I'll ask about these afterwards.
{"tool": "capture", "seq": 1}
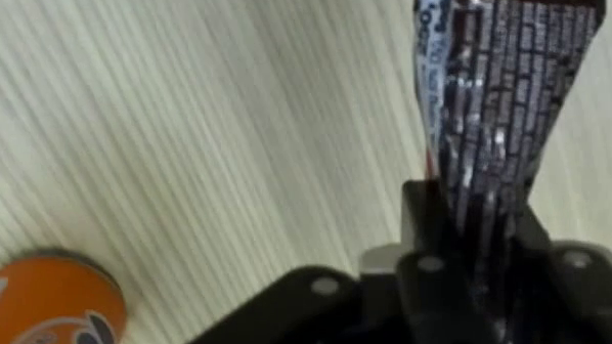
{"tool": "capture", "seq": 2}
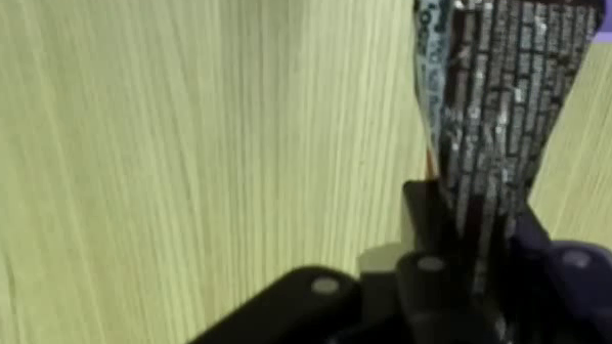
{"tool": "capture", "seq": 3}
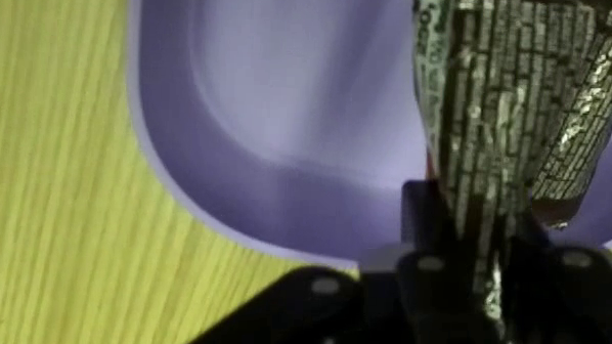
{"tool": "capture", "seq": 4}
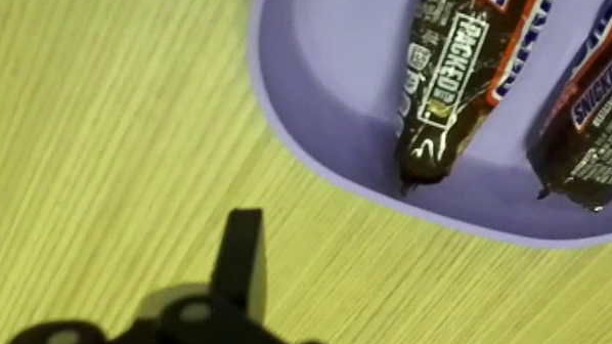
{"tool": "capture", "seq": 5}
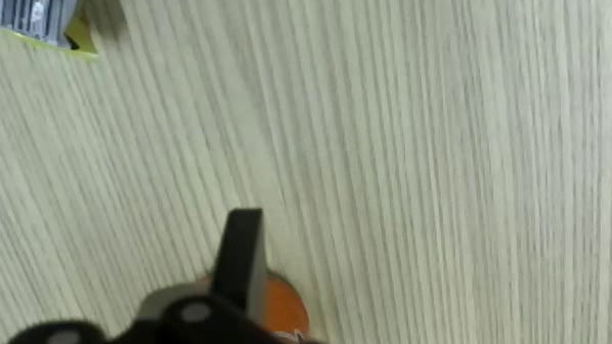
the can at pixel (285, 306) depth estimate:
30.6 cm
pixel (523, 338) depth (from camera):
32.8 cm
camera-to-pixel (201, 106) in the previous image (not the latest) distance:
27.0 cm
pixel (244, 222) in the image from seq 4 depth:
14.9 cm
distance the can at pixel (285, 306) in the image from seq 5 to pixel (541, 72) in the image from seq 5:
13.6 cm
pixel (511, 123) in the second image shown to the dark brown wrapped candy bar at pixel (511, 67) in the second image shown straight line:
1.0 cm
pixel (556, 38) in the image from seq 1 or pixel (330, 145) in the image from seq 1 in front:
Pixel (556, 38) in the image from seq 1
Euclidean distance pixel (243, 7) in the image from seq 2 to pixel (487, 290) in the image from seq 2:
18.0 cm
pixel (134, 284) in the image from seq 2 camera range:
37.4 cm
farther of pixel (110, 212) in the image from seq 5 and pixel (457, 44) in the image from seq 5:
Pixel (110, 212) in the image from seq 5
